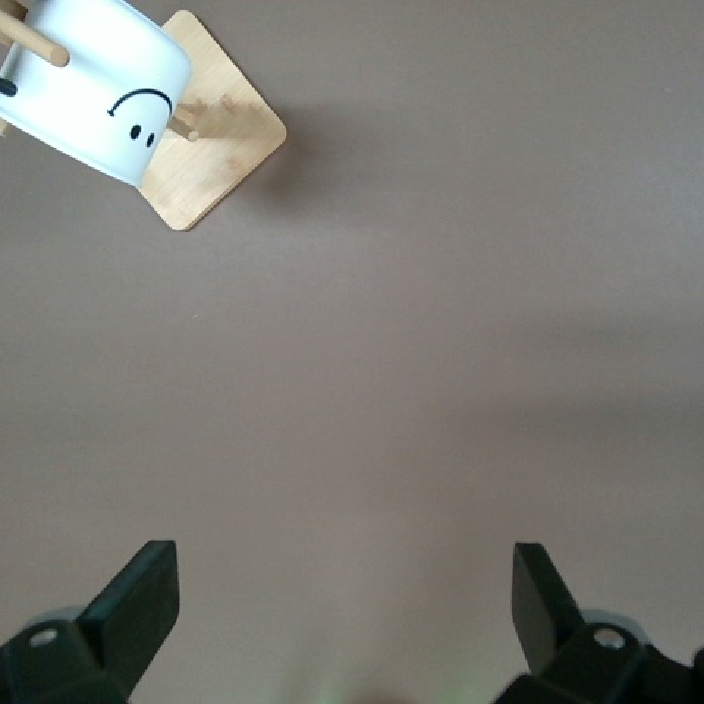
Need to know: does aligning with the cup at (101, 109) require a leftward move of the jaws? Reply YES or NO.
YES
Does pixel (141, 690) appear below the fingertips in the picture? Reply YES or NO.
YES
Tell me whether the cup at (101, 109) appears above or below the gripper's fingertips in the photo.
Above
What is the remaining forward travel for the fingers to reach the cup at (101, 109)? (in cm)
Roughly 17.0 centimetres
